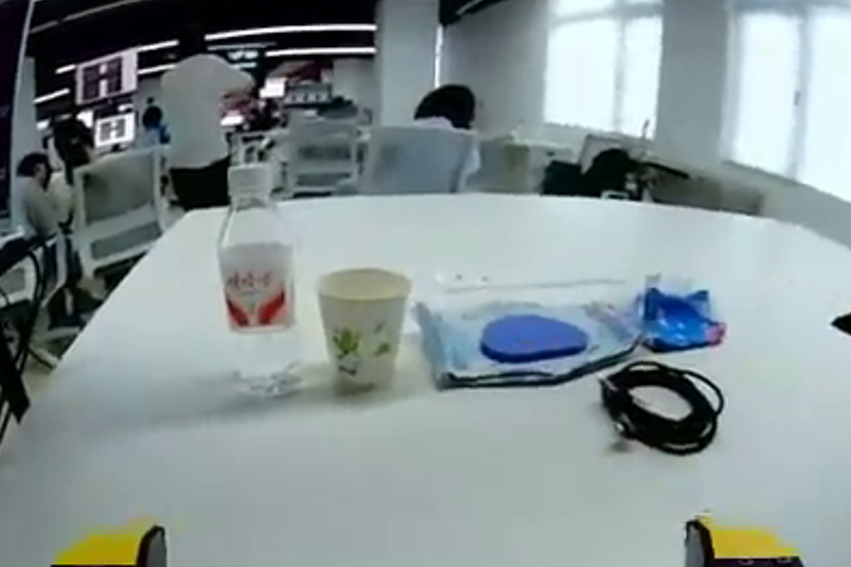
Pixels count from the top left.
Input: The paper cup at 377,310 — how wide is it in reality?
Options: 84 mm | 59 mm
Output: 59 mm
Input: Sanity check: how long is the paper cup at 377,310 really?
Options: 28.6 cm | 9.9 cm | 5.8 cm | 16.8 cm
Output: 9.9 cm
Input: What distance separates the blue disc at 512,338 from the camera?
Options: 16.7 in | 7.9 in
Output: 16.7 in
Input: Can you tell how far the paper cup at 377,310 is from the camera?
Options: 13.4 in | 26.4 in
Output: 13.4 in
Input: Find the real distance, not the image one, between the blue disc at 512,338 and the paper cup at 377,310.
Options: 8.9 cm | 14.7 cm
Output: 14.7 cm
